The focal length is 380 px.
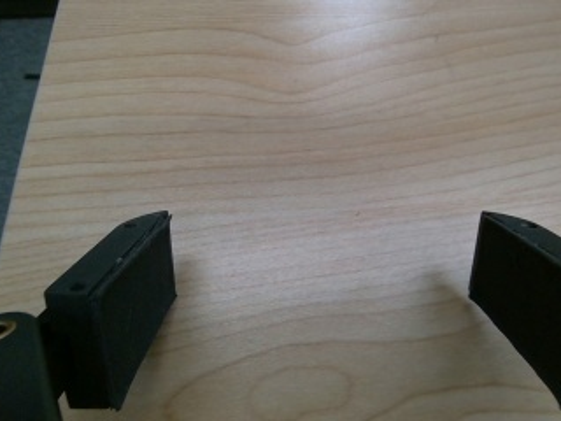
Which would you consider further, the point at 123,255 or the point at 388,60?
the point at 388,60

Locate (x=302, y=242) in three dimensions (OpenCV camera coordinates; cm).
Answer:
(0.6, 0.9, 11.1)

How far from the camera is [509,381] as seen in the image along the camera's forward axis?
0.10 meters

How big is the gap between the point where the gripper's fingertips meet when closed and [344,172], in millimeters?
23

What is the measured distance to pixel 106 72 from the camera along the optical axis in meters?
0.14

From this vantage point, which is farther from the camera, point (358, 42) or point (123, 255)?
point (358, 42)

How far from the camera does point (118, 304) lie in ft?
0.21

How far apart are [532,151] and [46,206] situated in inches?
6.19

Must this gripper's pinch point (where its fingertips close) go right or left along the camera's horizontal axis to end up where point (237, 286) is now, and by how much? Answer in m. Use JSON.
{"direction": "left", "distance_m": 0.024}

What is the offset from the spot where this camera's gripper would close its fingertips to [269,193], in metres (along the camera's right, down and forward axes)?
(-0.016, -0.013, 0.005)

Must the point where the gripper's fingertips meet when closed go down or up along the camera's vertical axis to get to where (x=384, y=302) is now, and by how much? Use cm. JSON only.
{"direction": "down", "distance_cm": 1.8}

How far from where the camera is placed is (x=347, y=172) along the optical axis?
122 millimetres

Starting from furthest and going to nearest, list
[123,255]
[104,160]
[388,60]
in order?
[388,60] → [104,160] → [123,255]

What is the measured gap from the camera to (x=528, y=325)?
0.07 m

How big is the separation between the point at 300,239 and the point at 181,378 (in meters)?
0.05

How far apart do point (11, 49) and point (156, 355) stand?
1031 millimetres

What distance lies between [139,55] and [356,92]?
0.08 metres

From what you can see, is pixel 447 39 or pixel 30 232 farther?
pixel 447 39

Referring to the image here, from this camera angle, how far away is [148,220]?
0.285 feet

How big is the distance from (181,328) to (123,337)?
3.4 centimetres

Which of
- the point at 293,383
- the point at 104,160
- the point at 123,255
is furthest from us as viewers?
the point at 104,160

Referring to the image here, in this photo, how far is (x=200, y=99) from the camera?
134mm

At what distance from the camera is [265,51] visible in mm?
145

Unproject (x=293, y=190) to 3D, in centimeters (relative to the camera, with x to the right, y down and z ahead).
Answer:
(0.4, -0.6, 11.9)

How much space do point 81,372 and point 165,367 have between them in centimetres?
3.6

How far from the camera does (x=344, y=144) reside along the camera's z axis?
126 millimetres

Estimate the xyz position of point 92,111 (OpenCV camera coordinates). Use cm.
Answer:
(-6.4, -3.4, 13.0)
